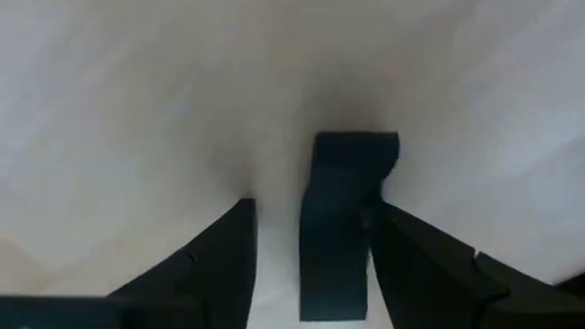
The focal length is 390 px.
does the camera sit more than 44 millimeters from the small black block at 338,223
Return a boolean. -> True
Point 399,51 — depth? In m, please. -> 0.089 meters.
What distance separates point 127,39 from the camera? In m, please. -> 0.085 meters.
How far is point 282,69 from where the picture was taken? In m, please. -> 0.089 meters.
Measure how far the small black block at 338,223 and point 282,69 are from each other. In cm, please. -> 4.3 centimeters.
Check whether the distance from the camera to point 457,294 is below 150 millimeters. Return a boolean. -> True
